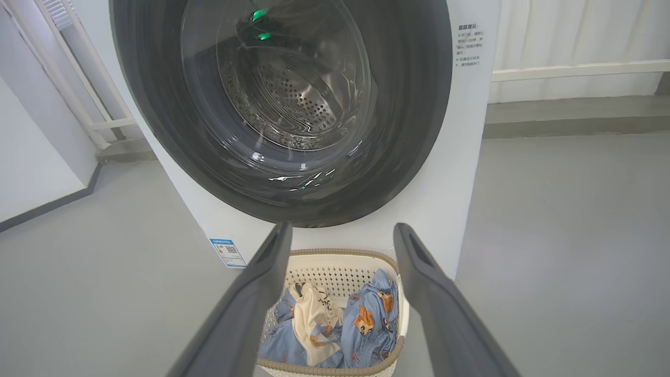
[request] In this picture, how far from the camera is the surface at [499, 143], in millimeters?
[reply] 1087 mm
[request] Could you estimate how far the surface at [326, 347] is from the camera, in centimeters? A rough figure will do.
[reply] 46 cm
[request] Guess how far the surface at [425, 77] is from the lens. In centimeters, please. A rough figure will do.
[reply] 30 cm
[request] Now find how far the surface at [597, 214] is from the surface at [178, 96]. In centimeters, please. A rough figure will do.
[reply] 104 cm
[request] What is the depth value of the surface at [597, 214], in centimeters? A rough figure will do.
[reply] 68 cm
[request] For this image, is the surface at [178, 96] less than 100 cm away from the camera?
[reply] yes
